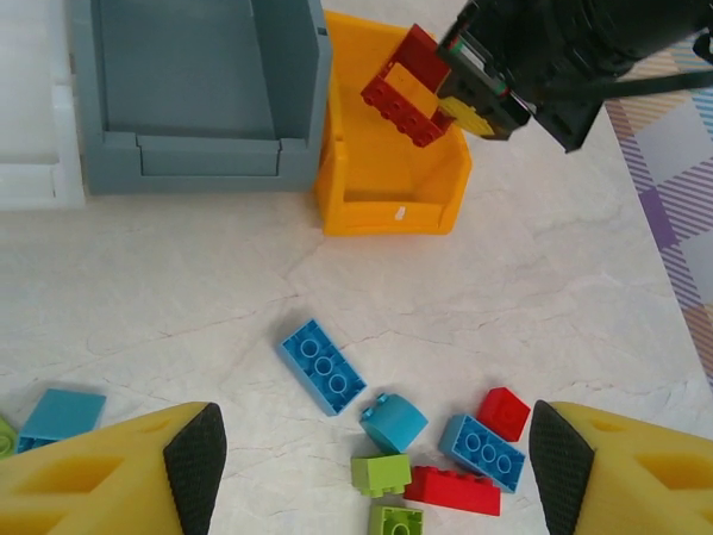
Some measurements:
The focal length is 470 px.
In image terms, to be aligned with the gripper, the blue brick @ [318, 365] must travel to the right.
The vertical direction in the picture that takes the lime green lego @ [382, 474] to the blue brick @ [318, 365] is up.
